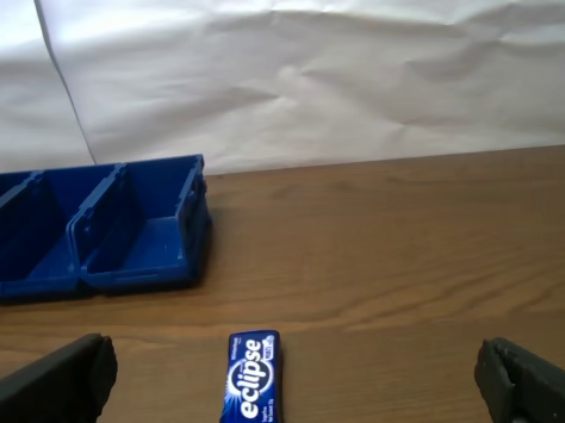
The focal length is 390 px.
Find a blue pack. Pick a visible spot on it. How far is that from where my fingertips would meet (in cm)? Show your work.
Where the fingertips would meet: at (300, 338), depth ≈ 9.9 cm
Blue pack: at (252, 409), depth ≈ 24.1 cm
Forward = object depth - fingertip depth = 24.1 - 9.9 = 14.2 cm
Right of the fingertips ≈ -3.0 cm
Down from the fingertips ≈ 8.8 cm
Total distance = √(forward² + right² + down²) = √(14.2² + (-3.0)² + 8.8²) = 17.0 cm
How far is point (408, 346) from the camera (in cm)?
30.4
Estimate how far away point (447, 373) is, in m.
0.281
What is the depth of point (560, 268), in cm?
37.0
